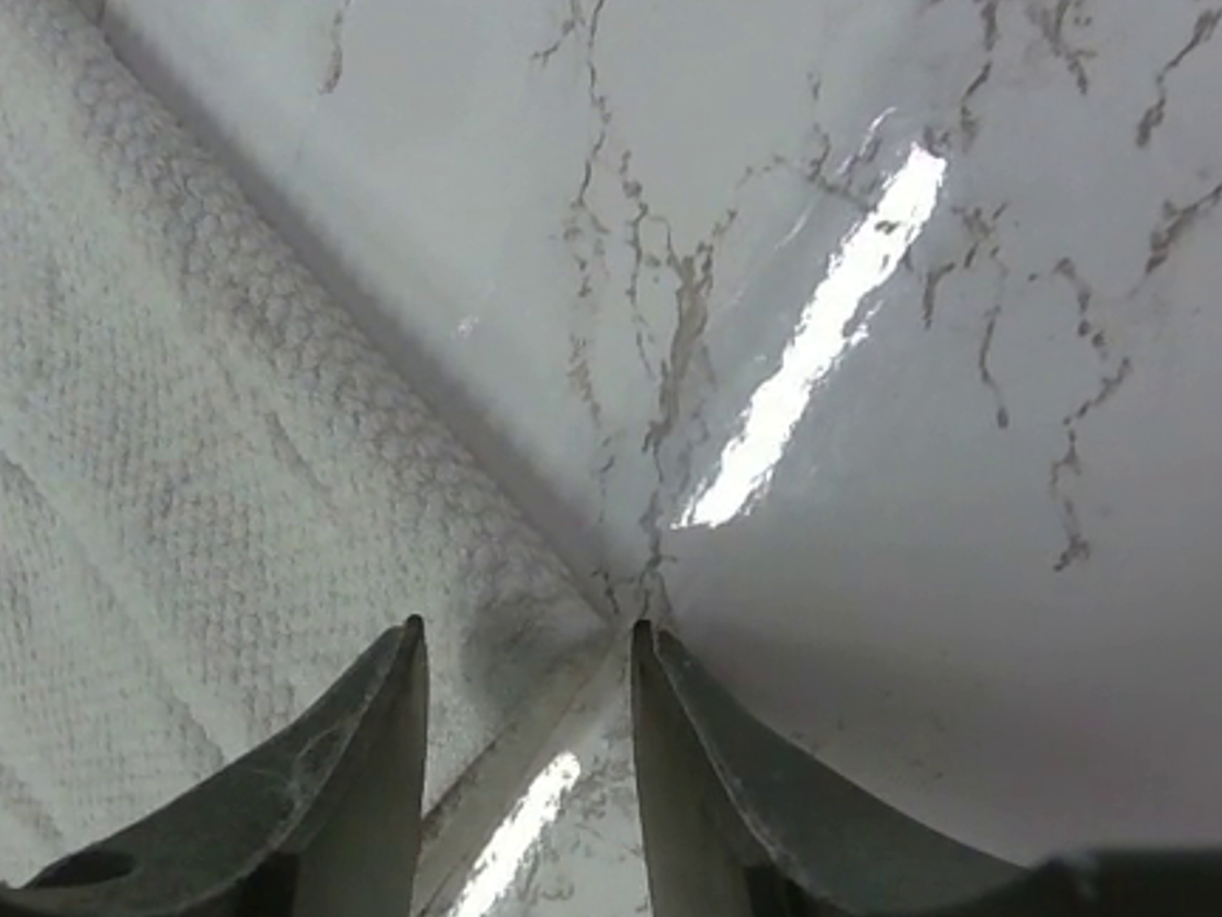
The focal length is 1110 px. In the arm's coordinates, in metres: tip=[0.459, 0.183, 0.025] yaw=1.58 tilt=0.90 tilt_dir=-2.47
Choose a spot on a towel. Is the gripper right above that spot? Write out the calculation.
Towel: pixel (66, 479)
Going straight down, the gripper lands at: (567, 643)
Error right in the image ≈ -0.130 m
Error up in the image ≈ 0.011 m
Image right, in the arm's axes = (cos(yaw), sin(yaw)) = (cos(1.58), sin(1.58)) = (-0.009, 1.000)
Image up, in the arm's axes = (-sin(yaw), cos(yaw)) = (-1.000, -0.009)
Move = error right · image right + error up · image up = -0.130 · (-0.009, 1.000) + 0.011 · (-1.000, -0.009) = (-0.010, -0.130) m
Target = tip + move = (0.459, 0.183) + (-0.010, -0.130) = (0.449, 0.053) m
Distance to move = √((-0.010)² + (-0.130)²) = 0.130 m
Lined up (within 0.02 m)? 0.130 ≥ 0.02, so no
